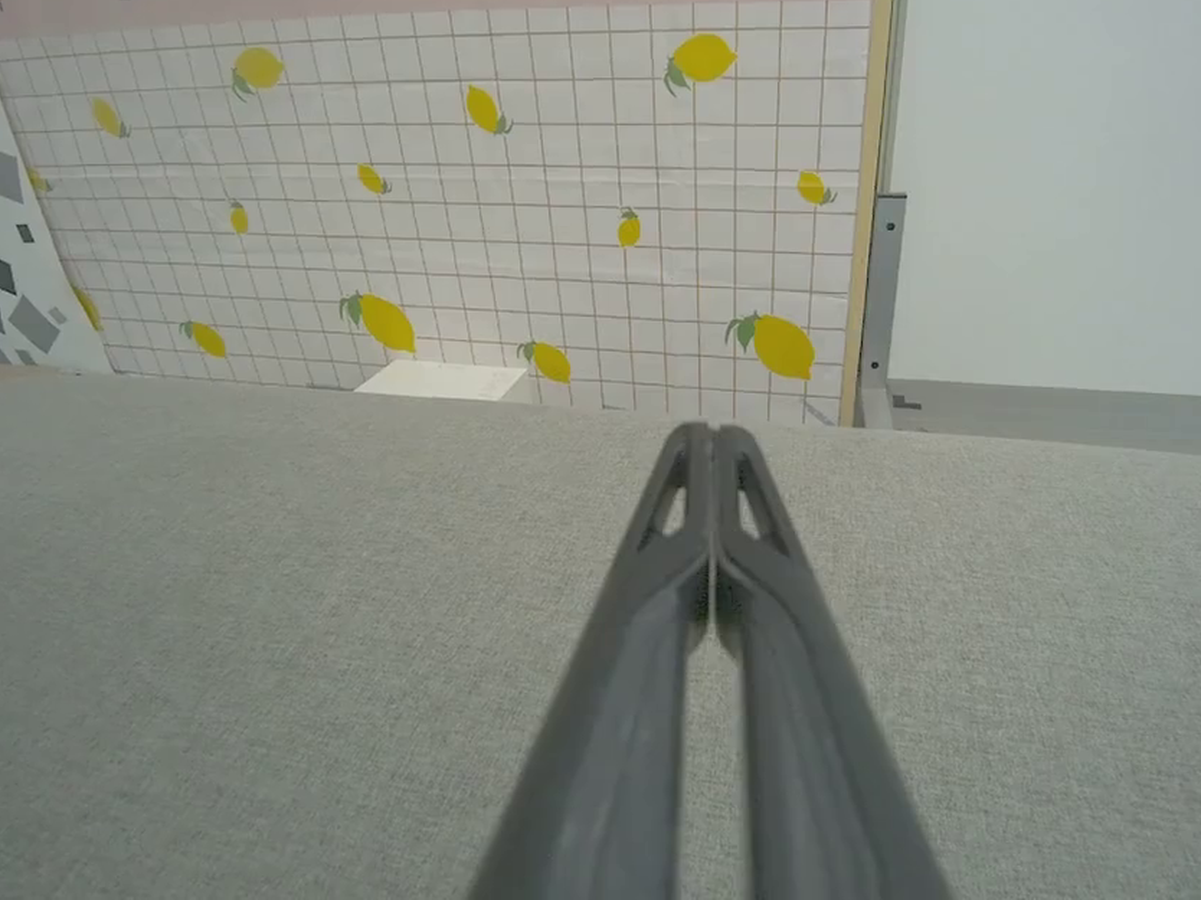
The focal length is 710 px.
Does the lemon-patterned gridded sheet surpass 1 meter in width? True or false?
false
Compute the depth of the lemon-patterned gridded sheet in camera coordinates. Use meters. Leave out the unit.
0.926
